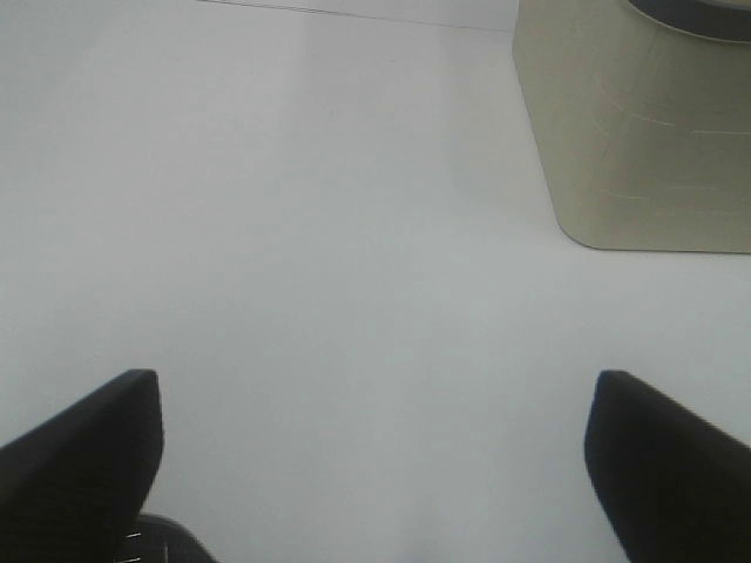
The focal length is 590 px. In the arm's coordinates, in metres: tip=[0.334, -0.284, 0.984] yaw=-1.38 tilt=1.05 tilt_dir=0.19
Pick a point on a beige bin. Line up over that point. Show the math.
Beige bin: pixel (638, 129)
Spot straight below the gripper: below the picture
Offset right in the picture ≈ 0.172 m
Offset up in the picture ≈ 0.249 m
Picture right, in the arm's axes = (cos(yaw), sin(yaw)) = (cos(-1.38), sin(-1.38)) = (0.190, -0.982)
Picture up, in the arm's axes = (-sin(yaw), cos(yaw)) = (0.982, 0.190)
Move = offset right × picture right + offset up × picture up = 0.172 × (0.190, -0.982) + 0.249 × (0.982, 0.190) = (0.277, -0.122) m
Goal = tip + move = (0.334, -0.284) + (0.277, -0.122) = (0.611, -0.406) m
Length of the move = √(0.277² + (-0.122)²) = 0.303 m
Lined up to begin with (within 0.02 m)? 0.303 ≥ 0.02, so no
